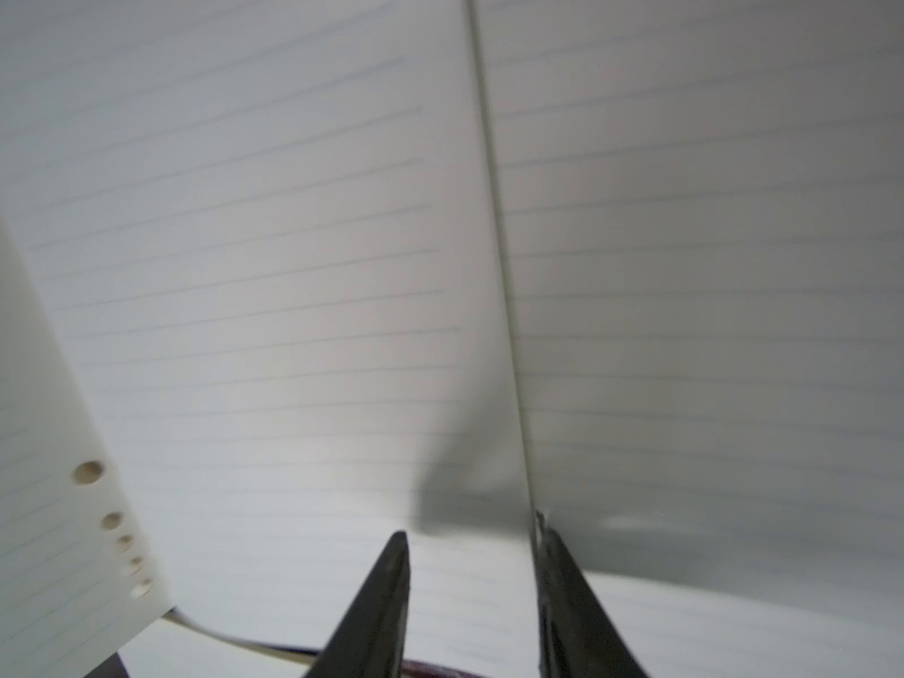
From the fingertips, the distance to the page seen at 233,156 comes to ten centimetres.
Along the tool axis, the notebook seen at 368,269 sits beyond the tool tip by two centimetres.
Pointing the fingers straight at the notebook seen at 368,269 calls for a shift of two centimetres to the left and six centimetres up.
